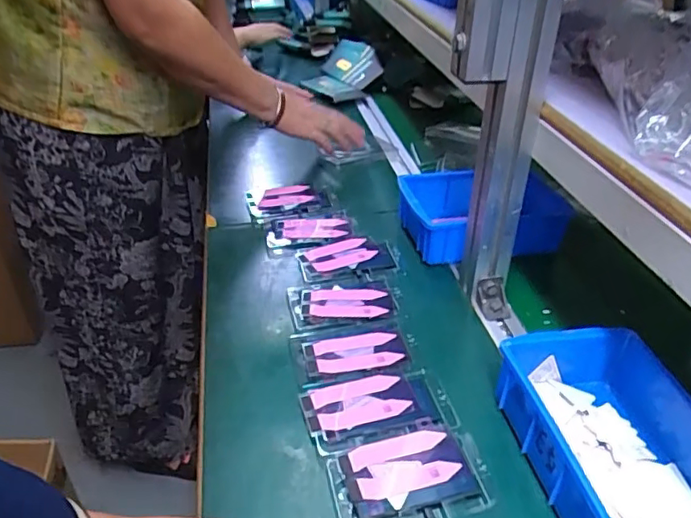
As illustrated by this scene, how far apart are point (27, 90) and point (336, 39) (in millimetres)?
811

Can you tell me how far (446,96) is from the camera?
1131mm

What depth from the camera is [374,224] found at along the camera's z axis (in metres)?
0.82

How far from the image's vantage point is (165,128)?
0.88m

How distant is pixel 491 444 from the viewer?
1.586 ft

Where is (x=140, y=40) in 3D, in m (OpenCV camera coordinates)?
(-0.275, -0.293, 0.762)

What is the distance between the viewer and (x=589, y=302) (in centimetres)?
71.8

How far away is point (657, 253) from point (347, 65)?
3.265ft

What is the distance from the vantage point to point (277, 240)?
29.07 inches

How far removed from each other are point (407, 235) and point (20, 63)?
0.56 metres

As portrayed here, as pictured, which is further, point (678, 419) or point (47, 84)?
point (47, 84)

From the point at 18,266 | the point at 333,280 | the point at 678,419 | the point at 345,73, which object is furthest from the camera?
the point at 18,266

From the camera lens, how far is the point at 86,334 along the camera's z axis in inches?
40.80

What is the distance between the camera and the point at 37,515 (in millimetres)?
281

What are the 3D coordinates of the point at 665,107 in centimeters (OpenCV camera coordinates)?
(22.8, -10.8, 40.0)

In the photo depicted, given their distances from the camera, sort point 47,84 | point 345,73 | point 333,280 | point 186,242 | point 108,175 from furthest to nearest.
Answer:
point 345,73 > point 186,242 > point 108,175 > point 47,84 > point 333,280

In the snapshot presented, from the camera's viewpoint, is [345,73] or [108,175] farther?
[345,73]

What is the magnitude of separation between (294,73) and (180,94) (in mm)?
648

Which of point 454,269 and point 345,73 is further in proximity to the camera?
point 345,73

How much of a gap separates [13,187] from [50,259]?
0.14 m

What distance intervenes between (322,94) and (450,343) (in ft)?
2.55

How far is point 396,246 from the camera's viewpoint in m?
0.75

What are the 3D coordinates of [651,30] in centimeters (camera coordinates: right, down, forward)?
(27.0, -20.2, 49.7)
